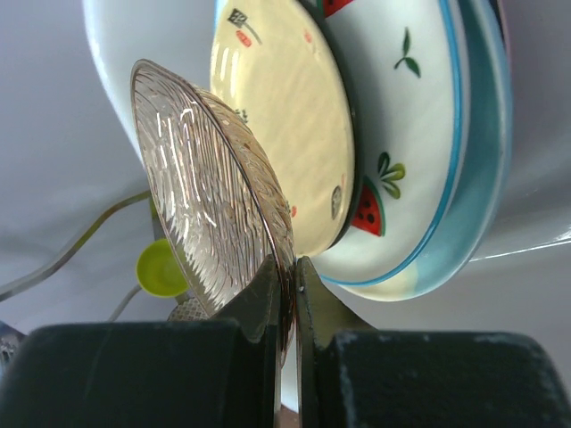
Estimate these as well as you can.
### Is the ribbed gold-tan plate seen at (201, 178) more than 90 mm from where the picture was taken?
Yes.

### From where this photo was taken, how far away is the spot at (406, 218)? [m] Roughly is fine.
Approximately 0.16 m.

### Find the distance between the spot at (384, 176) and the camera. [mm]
Approximately 166 mm.

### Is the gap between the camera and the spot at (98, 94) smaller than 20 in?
Yes.

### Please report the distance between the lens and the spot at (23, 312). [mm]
Approximately 788 mm.

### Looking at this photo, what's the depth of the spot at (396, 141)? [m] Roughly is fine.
Approximately 0.15 m.

